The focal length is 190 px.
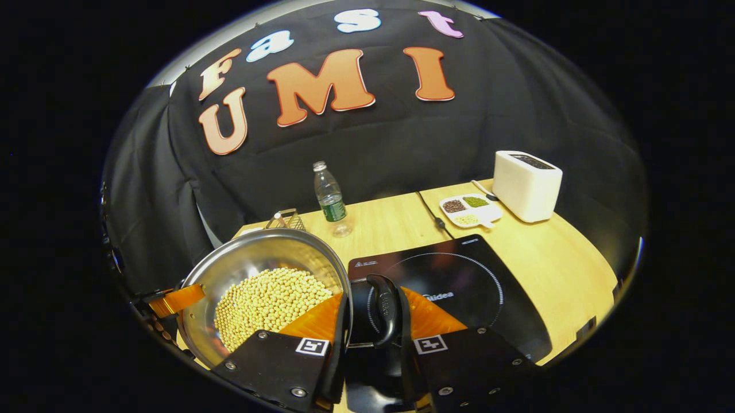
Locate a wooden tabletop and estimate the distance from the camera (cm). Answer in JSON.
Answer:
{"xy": [397, 220], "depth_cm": 51.8}

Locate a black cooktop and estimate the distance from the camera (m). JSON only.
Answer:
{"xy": [459, 276], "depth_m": 0.238}

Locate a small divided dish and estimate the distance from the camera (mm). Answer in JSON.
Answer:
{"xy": [471, 210], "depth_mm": 454}

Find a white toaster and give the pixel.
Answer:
(527, 184)

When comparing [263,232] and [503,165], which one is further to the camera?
[503,165]

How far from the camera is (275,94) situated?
0.473 meters

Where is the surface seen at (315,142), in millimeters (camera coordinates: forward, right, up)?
(596, -189, 276)

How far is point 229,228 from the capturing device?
2.275ft

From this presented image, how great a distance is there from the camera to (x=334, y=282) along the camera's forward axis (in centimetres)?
19.8

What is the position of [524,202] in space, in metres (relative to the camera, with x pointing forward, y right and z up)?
(0.334, 0.390, 0.024)

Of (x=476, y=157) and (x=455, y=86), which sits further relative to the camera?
(x=476, y=157)

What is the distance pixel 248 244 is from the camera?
0.826ft

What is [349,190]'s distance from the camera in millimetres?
703

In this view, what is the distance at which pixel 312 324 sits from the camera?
0.088 metres

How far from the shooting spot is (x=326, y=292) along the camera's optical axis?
0.205 meters

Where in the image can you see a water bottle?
(329, 198)

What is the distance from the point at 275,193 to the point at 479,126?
897mm

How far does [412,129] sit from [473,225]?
42.9cm

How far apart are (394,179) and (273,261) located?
54.8cm

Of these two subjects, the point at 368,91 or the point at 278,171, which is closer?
the point at 368,91

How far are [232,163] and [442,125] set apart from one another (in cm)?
86.2

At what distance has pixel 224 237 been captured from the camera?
0.665 meters
